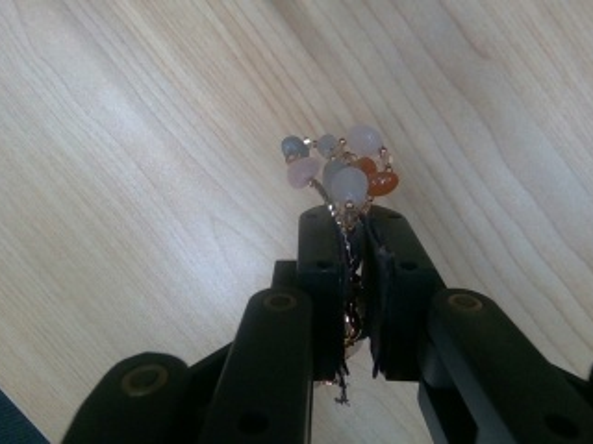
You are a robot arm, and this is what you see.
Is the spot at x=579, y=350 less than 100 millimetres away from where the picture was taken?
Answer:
Nope
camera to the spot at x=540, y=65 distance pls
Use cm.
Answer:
About 15.9 centimetres
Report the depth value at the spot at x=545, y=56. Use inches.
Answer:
About 6.2 inches
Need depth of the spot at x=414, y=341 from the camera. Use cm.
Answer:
About 8.0 centimetres
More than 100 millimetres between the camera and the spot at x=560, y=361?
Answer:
Yep
